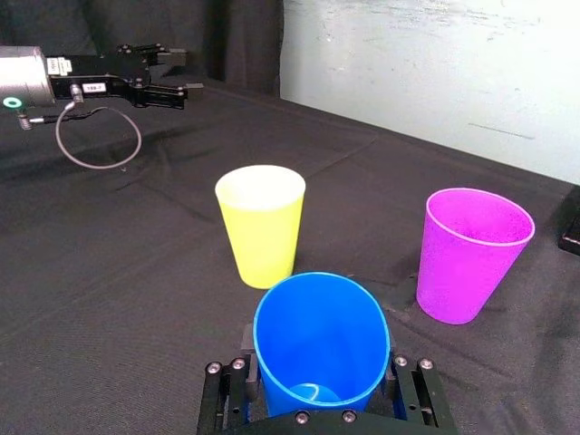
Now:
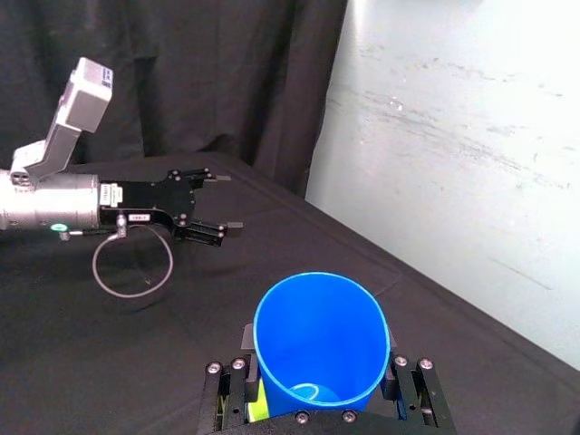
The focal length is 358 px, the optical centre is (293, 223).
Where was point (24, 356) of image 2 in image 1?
[11, 233]
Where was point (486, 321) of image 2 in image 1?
[466, 156]
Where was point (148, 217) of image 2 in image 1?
[103, 86]
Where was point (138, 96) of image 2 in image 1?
[85, 19]
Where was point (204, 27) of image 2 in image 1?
out of view
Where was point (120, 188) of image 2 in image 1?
[68, 61]
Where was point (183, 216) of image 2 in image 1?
[139, 79]
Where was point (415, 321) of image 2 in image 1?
[395, 164]
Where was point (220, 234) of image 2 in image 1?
[180, 93]
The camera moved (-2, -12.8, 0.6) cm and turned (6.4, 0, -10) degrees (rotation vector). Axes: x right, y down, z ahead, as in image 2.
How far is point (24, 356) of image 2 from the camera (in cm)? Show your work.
Same point in image 1: (11, 233)
Lens distortion: small
With the camera's turn undone = (11, 233) rotated by (-6.4, 0, 10) degrees = (10, 224)
Disparity in y = 224 - 356 = -132 px
Pixels from centre = 224 - 223 = 1 px
Depth = (focal length * move down - pixels from centre * move ahead) / disparity = (358 * (-12.8) - 1 * 0.6) / (-132) = (-4582.4 - 0.6) / (-132) = -4583 / (-132) = 34.7 cm
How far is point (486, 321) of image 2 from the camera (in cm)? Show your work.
Same point in image 1: (466, 156)
Lens distortion: small
With the camera's turn undone = (466, 156) rotated by (-6.4, 0, 10) degrees = (470, 227)
Disparity in y = 227 - 321 = -94 px
Pixels from centre = 227 - 223 = 4 px
Depth = (focal length * move down - pixels from centre * move ahead) / disparity = (358 * (-12.8) - 4 * 0.6) / (-94) = (-4582.4 - 2.4) / (-94) = -4584.8 / (-94) = 48.8 cm
